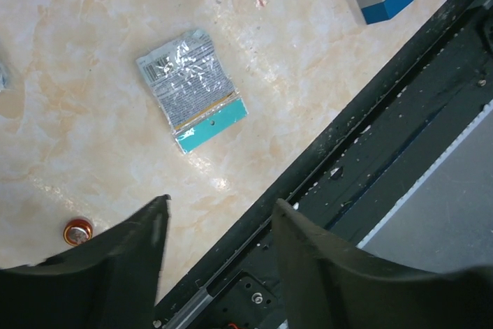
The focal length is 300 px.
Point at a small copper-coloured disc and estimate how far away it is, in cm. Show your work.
Pixel: (78, 228)
Endpoints: (64, 237), (90, 224)
Size in the image = √((90 - 64)² + (237 - 224)²) = 29 px
Physical size ≈ 2.6 cm
Distance from the camera = focal length · physical size / size in the image = 300 · 2.6 / 29 = 26.9 cm
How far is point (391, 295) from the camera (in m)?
0.05
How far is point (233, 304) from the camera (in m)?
0.36
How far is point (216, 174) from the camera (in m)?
0.32
